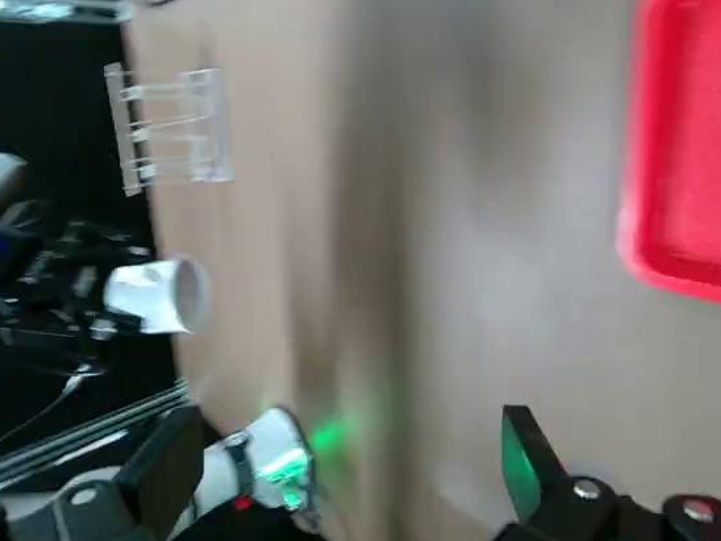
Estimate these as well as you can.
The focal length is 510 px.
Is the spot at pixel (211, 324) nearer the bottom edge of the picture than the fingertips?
No.
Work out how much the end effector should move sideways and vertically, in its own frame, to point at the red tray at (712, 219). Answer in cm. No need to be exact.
To center the red tray at (712, 219) on the tool axis, the gripper moves 28 cm to the right and 3 cm up.
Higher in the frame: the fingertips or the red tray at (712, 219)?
The red tray at (712, 219) is higher in the frame.
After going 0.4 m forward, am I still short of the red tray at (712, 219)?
No.
